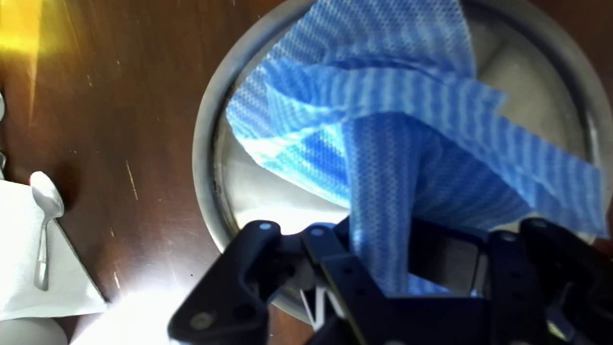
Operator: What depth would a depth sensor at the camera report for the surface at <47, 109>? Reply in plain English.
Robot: Depth: 308 millimetres.
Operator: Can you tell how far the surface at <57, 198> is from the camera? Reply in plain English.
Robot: It's 328 millimetres away.
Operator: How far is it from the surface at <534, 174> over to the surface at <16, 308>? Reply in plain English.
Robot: Straight line: 521 millimetres.
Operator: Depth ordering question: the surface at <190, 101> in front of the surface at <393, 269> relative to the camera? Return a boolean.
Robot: False
